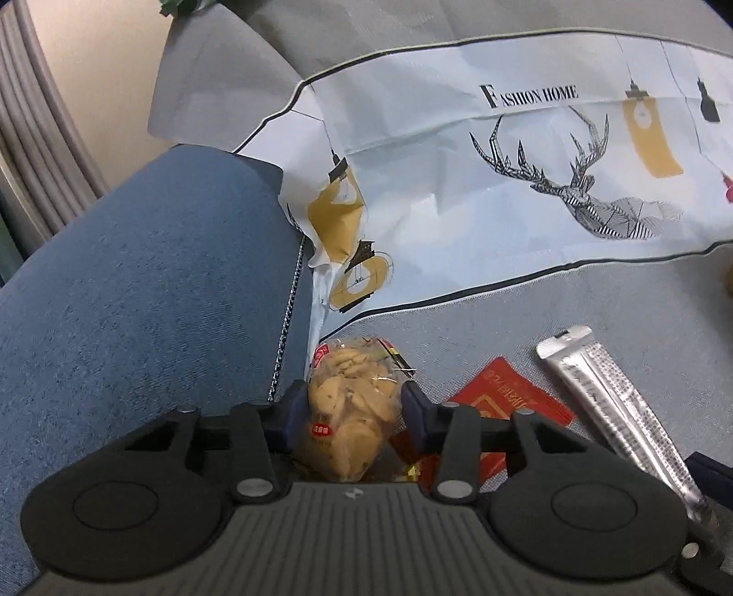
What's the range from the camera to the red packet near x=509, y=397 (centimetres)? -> Roughly 15.4 centimetres
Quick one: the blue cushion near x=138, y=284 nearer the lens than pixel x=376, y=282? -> Yep
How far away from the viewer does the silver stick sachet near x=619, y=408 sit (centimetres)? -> Roughly 12.8 centimetres
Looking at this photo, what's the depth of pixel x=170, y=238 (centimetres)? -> Roughly 14.8 centimetres
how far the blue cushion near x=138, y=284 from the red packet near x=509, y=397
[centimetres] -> Roughly 17.9 centimetres
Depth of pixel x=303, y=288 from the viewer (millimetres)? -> Roughly 287 millimetres
